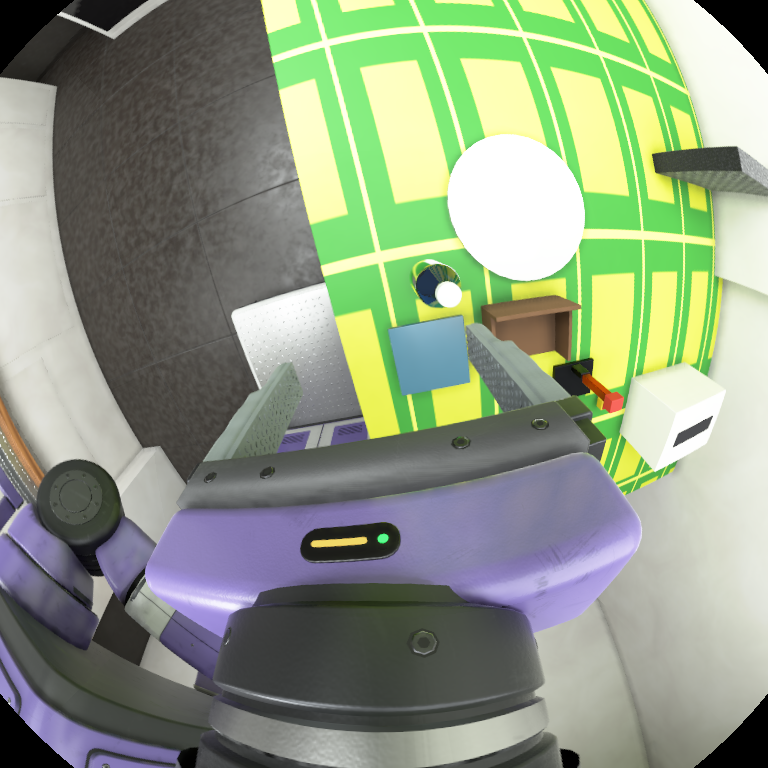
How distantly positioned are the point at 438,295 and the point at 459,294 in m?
0.03

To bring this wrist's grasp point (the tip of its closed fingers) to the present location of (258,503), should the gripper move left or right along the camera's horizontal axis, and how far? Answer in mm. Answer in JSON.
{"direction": "left", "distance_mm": 28}

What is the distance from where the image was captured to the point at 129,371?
140.9 cm

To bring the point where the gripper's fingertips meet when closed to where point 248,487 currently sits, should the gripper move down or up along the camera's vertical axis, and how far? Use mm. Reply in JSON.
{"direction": "down", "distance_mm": 42}

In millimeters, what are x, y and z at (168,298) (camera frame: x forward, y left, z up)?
(1224, 1125, 446)

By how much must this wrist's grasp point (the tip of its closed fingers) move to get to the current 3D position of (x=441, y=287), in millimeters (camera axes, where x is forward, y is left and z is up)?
(146, -70, 98)

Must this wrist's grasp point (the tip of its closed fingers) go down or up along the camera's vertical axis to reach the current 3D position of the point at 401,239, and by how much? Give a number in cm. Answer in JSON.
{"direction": "up", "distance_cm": 23.1}

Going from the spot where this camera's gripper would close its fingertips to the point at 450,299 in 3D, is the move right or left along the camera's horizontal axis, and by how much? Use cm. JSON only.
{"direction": "right", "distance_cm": 8.1}

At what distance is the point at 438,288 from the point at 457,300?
27 mm

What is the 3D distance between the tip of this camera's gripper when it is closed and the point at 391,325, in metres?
0.36

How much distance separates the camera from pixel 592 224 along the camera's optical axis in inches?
16.93

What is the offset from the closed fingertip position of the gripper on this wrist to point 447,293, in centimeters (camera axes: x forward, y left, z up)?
(14.9, -7.7, 9.2)

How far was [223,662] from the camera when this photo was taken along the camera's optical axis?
0.03 metres

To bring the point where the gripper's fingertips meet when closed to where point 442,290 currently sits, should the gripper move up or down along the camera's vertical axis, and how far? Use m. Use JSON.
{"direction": "up", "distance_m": 0.095}

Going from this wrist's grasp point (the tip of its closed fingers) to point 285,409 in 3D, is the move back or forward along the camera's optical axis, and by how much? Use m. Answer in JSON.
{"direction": "back", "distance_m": 0.025}

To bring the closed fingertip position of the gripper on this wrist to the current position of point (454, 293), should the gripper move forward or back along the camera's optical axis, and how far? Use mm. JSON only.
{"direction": "forward", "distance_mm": 149}

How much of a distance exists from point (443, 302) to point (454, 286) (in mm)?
24

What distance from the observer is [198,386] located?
1.46 m

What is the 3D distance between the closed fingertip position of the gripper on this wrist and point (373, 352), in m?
0.38

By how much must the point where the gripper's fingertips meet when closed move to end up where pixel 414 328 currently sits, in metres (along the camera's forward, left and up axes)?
(0.342, -0.057, 0.085)
